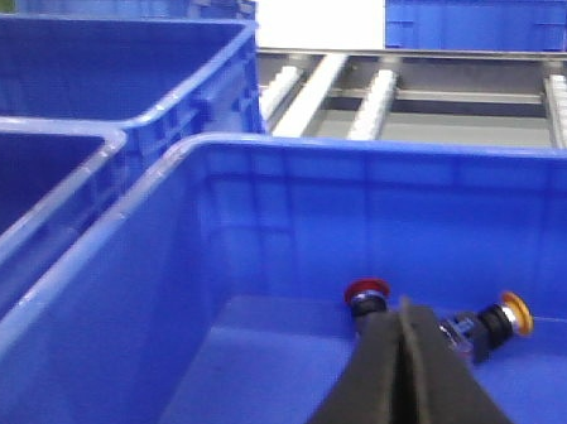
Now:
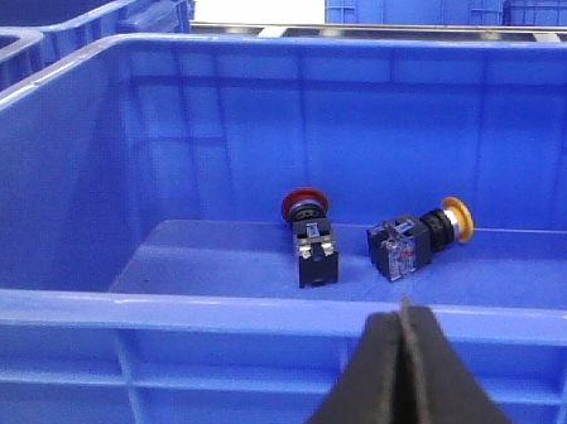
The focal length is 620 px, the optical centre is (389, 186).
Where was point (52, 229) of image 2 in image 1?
[137, 342]
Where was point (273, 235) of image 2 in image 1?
[334, 317]
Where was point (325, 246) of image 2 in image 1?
hidden
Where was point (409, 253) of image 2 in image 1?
[468, 352]
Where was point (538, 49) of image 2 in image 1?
out of view
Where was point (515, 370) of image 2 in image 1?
out of view
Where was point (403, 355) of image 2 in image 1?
on the gripper
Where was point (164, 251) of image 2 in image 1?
[235, 334]
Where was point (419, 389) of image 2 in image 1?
on the gripper
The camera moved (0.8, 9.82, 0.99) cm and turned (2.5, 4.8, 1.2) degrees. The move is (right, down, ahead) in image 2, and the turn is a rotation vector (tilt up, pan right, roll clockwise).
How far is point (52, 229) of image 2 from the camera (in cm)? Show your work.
Same point in image 1: (137, 342)
Lens distortion: small
With the camera's turn undone = (137, 342) rotated by (-2.5, -4.8, -1.2) degrees = (74, 384)
Shift in y = 384 - 229 = 155 px
Pixels from centre = 384 - 186 = 198 px
Depth = (focal length * move down - pixels from centre * move ahead) / shift = (620 * 9.82 - 198 * 0.99) / 155 = (6088.4 - 196.02) / 155 = 5892.38 / 155 = 38.0 cm
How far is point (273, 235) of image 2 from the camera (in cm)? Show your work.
Same point in image 1: (334, 317)
Lens distortion: small
With the camera's turn undone = (334, 317) rotated by (-2.5, -4.8, -1.2) degrees = (283, 349)
Shift in y = 349 - 235 = 114 px
Pixels from centre = 349 - 186 = 163 px
Depth = (focal length * move down - pixels from centre * move ahead) / shift = (620 * 9.82 - 163 * 0.99) / 114 = (6088.4 - 161.37) / 114 = 5927.03 / 114 = 52.0 cm
